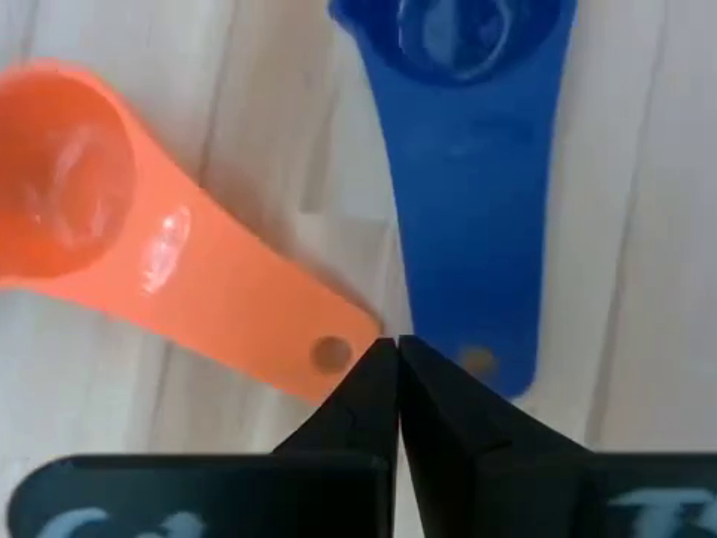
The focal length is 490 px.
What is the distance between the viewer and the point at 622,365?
11.7 centimetres

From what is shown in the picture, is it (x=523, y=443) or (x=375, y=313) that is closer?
(x=523, y=443)

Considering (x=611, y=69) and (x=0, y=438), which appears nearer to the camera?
(x=611, y=69)

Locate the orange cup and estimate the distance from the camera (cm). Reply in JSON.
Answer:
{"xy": [61, 172], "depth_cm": 14.0}

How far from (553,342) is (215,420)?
0.316 feet

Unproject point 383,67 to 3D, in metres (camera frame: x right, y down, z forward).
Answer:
(0.006, -0.052, 0.127)

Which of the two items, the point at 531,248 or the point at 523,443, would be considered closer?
the point at 523,443

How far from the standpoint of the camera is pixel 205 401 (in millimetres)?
142

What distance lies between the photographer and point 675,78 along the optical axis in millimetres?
118

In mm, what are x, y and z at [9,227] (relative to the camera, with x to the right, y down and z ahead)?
(-98, -12, 133)

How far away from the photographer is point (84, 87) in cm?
12.9

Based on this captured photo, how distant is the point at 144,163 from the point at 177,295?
3.5cm

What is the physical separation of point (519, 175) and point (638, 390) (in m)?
0.059

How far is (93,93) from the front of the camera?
0.423 ft

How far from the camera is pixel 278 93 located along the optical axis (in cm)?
14.2

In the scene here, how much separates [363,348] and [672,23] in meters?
0.111

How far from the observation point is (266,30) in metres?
0.144

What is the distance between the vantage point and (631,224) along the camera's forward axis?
0.118 m
